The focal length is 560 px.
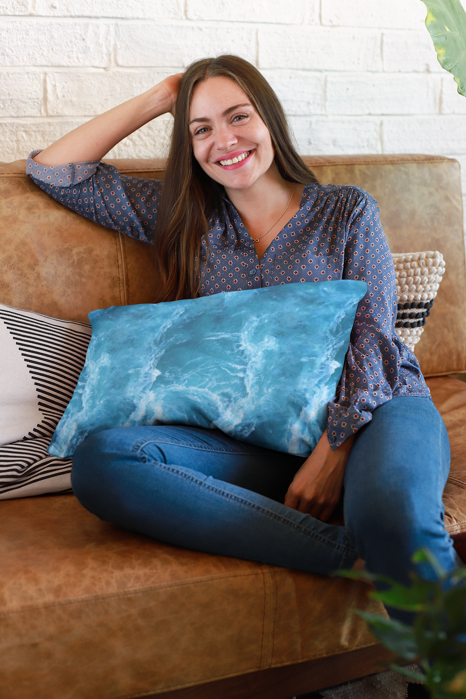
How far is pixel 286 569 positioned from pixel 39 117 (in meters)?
1.25

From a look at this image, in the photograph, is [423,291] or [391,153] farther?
[391,153]

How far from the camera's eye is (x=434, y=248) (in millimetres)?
1418

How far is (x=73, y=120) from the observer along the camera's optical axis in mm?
1444

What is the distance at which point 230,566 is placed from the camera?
0.78 m

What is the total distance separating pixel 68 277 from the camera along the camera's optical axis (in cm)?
122

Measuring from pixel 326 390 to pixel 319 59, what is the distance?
1.11 meters

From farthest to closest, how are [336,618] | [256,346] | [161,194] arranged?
[161,194] → [256,346] → [336,618]

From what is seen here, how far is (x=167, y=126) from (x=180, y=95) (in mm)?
297

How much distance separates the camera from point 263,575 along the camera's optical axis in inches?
30.7

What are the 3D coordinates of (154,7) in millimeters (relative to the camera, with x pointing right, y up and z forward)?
(-203, 882, 1434)

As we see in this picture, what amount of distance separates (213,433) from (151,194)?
0.58 metres

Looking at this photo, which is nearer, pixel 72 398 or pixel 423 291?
pixel 72 398

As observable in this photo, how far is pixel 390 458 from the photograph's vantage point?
0.80m

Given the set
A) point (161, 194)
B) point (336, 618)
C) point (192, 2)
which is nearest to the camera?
point (336, 618)

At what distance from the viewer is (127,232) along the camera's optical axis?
1.25m

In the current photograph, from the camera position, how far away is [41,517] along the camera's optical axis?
2.96 feet

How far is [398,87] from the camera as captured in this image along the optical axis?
65.3 inches

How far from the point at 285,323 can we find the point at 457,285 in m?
0.69

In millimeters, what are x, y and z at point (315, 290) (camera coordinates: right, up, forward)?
(150, 107, 1010)

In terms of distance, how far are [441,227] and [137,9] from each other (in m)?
0.96

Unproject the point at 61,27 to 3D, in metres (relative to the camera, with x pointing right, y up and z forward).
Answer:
(-0.43, 0.80, 1.38)
